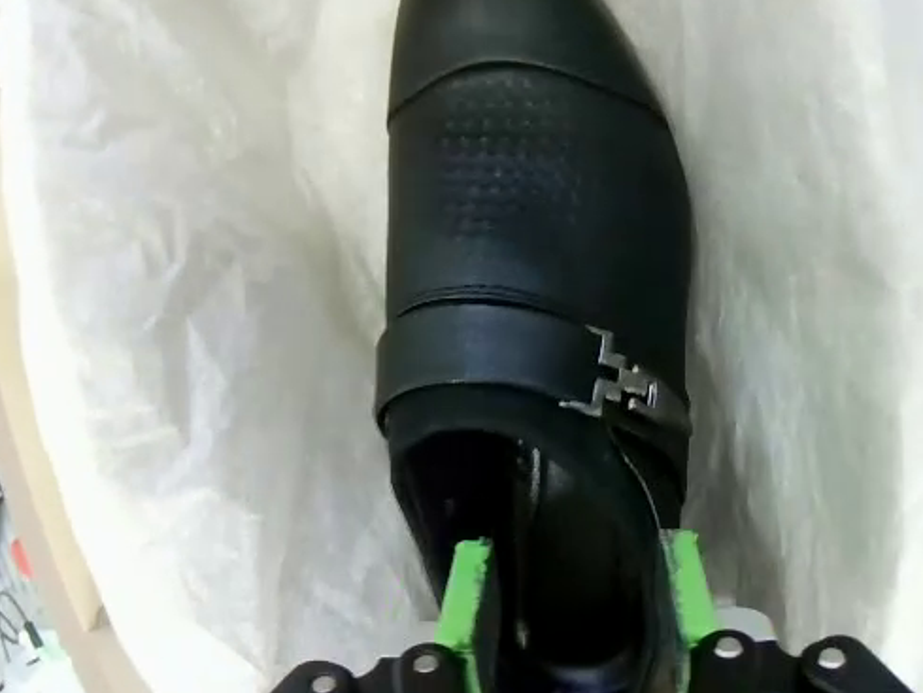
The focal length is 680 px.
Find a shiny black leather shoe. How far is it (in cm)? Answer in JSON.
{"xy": [535, 403], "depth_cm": 14.5}
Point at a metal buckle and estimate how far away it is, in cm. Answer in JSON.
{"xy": [635, 389], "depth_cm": 15.8}
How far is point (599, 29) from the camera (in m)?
0.18
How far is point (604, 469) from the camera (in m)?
0.14
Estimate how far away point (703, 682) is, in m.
0.09
